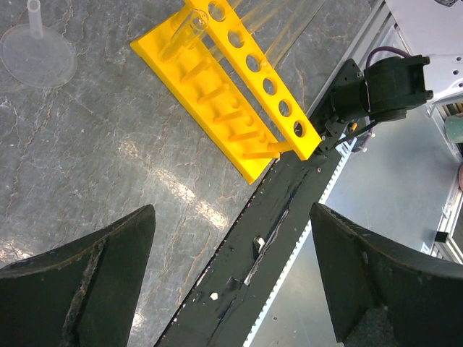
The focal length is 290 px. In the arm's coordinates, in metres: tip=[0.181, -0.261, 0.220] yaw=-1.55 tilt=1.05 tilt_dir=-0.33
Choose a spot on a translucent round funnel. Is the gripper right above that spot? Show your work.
Translucent round funnel: at (36, 54)
Going straight down, the gripper lands at: (141, 202)
Offset right in the image ≈ -0.108 m
Offset up in the image ≈ 0.150 m
Image right, in the arm's axes = (cos(yaw), sin(yaw)) = (cos(-1.55), sin(-1.55)) = (0.021, -1.000)
Image up, in the arm's axes = (-sin(yaw), cos(yaw)) = (1.000, 0.021)
Move = offset right × image right + offset up × image up = -0.108 × (0.021, -1.000) + 0.150 × (1.000, 0.021) = (0.148, 0.111) m
New position = tip + move = (0.181, -0.261) + (0.148, 0.111) = (0.329, -0.150) m
Distance to move = √(0.148² + 0.111²) = 0.185 m
Lined up (within 0.02 m)? 0.185 ≥ 0.02, so no
